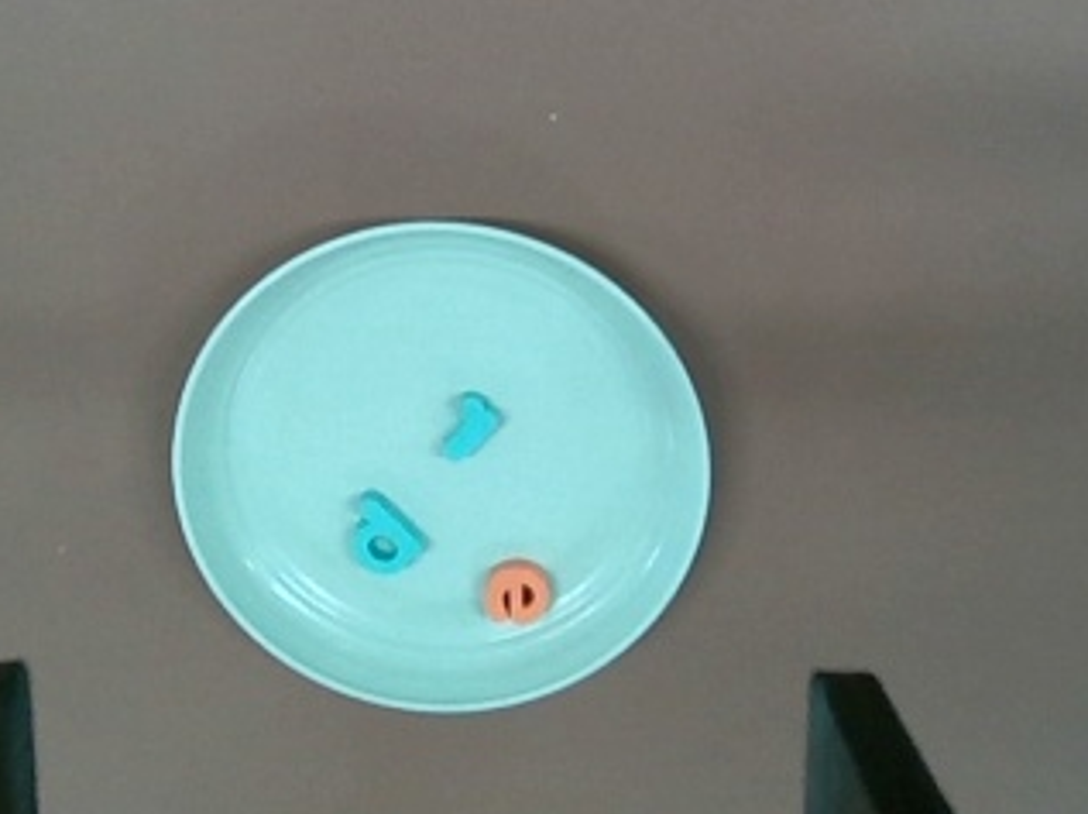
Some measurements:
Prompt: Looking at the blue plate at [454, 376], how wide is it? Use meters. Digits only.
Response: 0.198

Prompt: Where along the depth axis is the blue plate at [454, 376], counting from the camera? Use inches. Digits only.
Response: 19.7

